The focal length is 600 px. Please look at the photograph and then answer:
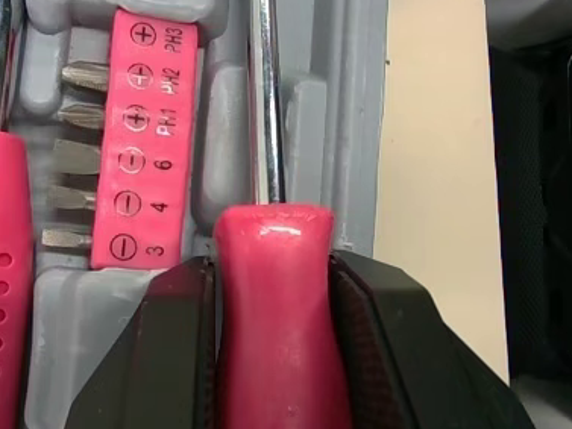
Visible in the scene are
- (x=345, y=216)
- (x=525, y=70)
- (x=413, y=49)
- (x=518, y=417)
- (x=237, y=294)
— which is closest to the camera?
(x=518, y=417)

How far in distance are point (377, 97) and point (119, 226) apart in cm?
5.6

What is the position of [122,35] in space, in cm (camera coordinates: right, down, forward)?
(-3.1, -3.3, 10.9)

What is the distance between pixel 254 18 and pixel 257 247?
0.049m

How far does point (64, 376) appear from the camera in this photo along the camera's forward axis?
10.0 centimetres

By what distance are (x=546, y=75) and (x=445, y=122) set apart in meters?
0.155

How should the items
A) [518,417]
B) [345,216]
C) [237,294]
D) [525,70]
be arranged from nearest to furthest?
1. [518,417]
2. [237,294]
3. [345,216]
4. [525,70]

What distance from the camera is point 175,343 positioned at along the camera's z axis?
0.231 feet

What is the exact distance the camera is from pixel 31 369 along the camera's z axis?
3.92 inches

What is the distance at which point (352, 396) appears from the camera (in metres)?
0.083

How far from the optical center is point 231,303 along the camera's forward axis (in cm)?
9.2

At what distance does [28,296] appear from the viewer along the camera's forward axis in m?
0.102

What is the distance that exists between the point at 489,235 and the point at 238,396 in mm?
87

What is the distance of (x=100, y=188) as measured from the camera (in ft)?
0.345

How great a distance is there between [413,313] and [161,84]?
6.3 centimetres

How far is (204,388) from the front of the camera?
66 mm

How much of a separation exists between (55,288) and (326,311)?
0.157ft

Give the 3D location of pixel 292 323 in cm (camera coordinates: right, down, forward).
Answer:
(0.1, 1.6, 8.7)

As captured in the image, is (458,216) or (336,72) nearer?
(336,72)

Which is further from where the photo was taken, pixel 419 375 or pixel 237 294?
pixel 237 294

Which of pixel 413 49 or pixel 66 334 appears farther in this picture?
pixel 413 49

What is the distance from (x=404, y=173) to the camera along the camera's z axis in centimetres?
14.1

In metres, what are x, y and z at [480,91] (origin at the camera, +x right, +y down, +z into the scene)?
(0.046, -0.030, 0.149)
